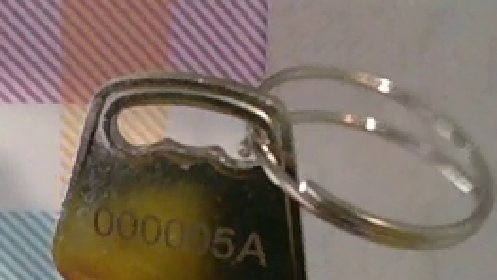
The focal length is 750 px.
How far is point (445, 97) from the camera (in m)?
0.341
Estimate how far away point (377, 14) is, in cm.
40.7
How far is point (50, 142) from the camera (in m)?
0.604
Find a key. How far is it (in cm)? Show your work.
Position in the image: (182, 229)
Edge pixels: (59, 222), (285, 198)
Apparent span = √((285 − 59)² + (222 − 198)²) = 227 px
True span ≈ 2.2 cm
Depth = focal length × true span ÷ apparent span = 750 × 2.2 ÷ 227 = 7.3 cm
